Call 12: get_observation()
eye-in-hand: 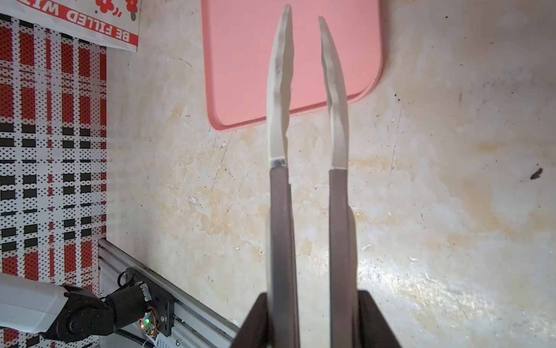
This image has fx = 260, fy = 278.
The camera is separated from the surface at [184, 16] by 451 mm.
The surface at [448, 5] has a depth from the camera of 185 mm.
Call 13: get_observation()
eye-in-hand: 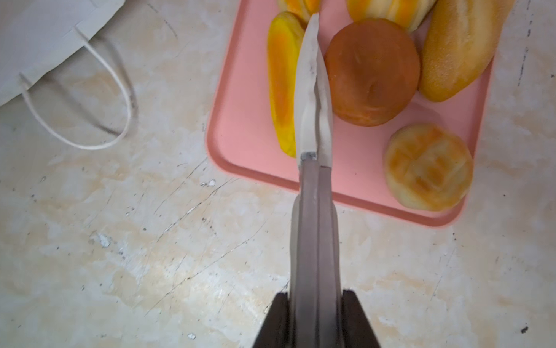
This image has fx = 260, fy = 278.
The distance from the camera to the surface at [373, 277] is 255 mm.
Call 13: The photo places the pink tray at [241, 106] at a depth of 268 mm.
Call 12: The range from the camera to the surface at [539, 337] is 159 mm.
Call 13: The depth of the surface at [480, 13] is 200 mm.
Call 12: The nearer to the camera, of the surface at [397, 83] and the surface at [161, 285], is the surface at [397, 83].
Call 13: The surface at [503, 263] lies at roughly 241 mm from the camera.
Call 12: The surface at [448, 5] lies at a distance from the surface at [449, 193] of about 141 mm.
